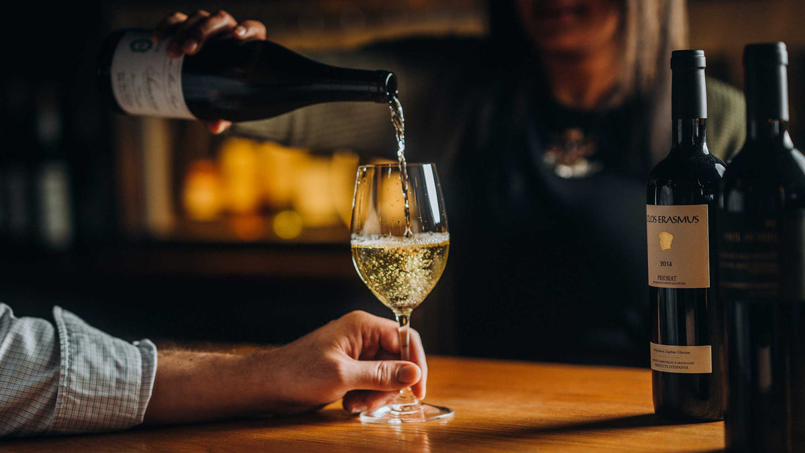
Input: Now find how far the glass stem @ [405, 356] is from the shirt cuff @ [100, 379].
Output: About 263 mm apart.
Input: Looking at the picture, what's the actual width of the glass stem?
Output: Around 8 mm, I'd say.
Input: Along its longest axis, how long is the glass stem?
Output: Estimated 87 mm.
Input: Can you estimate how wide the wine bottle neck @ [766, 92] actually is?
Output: Maybe 30 mm.
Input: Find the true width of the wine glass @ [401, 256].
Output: I'd estimate 82 mm.
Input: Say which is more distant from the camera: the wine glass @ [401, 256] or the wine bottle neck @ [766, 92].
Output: The wine glass is the farther one.
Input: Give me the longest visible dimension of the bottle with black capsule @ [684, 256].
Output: I'd say 291 mm.
